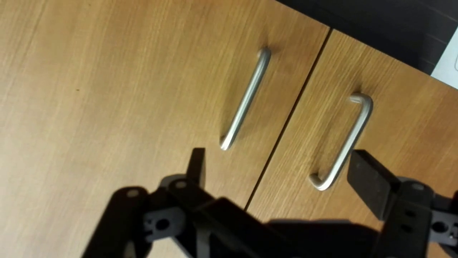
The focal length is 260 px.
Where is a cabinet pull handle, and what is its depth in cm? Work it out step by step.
Position in the image: (246, 99)
Edges: (224, 150), (268, 47)
Apparent size = sqrt((268 - 224)**2 + (150 - 47)**2) = 112 px
True size ~ 10.1 cm
Distance from the camera = focal length * true size / apparent size = 260 * 10.1 / 112 = 23.4 cm
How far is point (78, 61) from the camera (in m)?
0.247
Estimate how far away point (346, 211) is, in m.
0.290
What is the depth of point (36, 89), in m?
0.249
